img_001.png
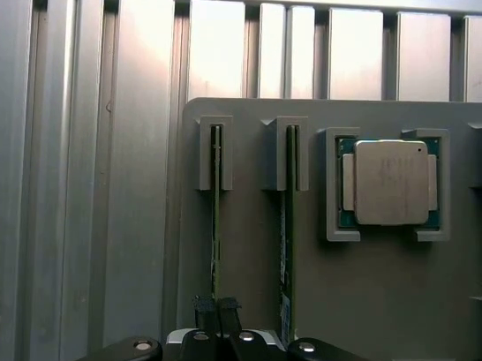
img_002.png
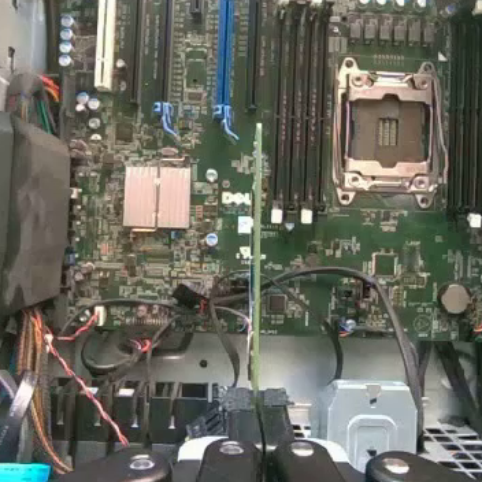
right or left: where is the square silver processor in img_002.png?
left
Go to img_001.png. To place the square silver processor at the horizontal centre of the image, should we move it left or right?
left
